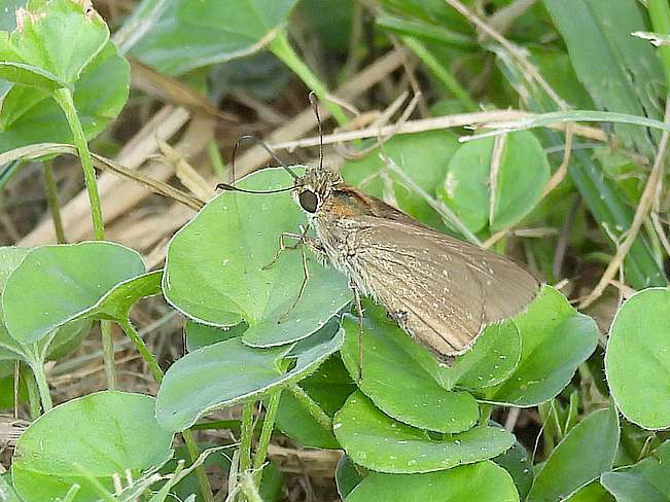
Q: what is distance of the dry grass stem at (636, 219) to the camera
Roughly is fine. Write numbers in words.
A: Fourteen centimetres.
